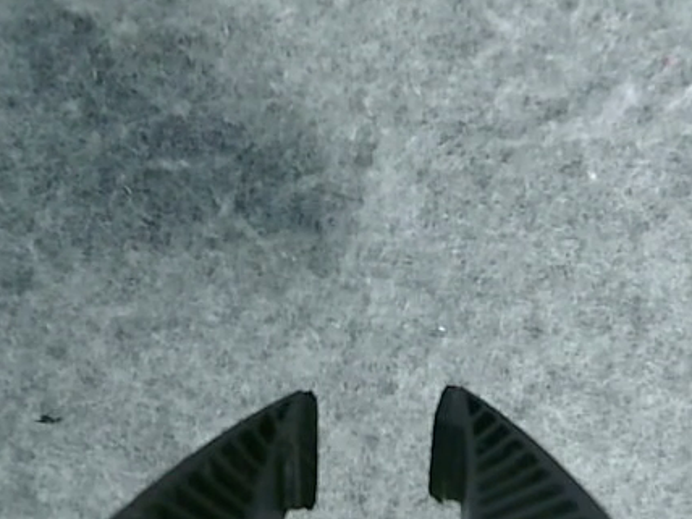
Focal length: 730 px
<question>What's the distance to point (445, 361) from the camera position, in cm? A rough figure will do. Just the number.</question>
<answer>17</answer>
<question>what depth is point (568, 186) at
(in cm) A rough figure will do. Just the number.</question>
<answer>17</answer>
<question>Tell me the distance from the viewpoint to point (89, 497). (in cm) A rough figure will do. Just the number.</question>
<answer>19</answer>
<question>Looking at this photo, what's the depth of point (7, 398), in cm? A rough figure will do. Just the number.</question>
<answer>18</answer>
<question>Checking: how far is point (380, 243) from my camera right now, in cm? A rough figure will do. Just the number.</question>
<answer>17</answer>
